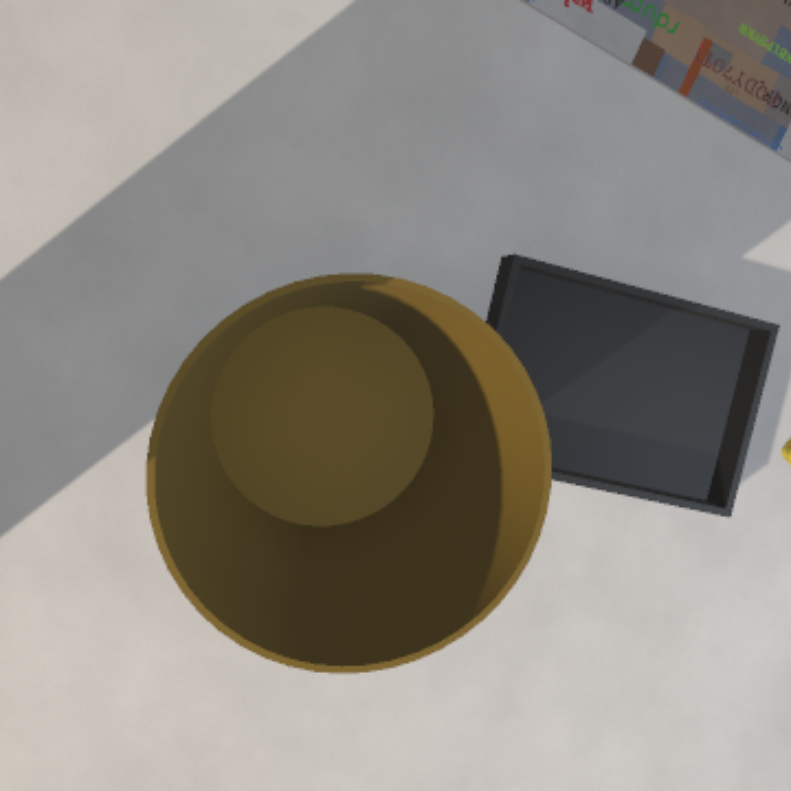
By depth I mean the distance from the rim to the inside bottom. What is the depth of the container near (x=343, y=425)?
13 cm.
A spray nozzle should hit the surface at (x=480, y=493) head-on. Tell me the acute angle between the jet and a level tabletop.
2°.
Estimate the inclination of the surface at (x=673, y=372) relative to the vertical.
90°.
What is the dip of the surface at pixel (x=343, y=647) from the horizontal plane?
90°.
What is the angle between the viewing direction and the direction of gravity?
10°.
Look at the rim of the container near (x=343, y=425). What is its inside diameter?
10 cm.
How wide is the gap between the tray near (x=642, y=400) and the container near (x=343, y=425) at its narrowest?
1 cm.
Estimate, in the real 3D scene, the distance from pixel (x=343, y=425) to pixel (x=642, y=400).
13 cm.
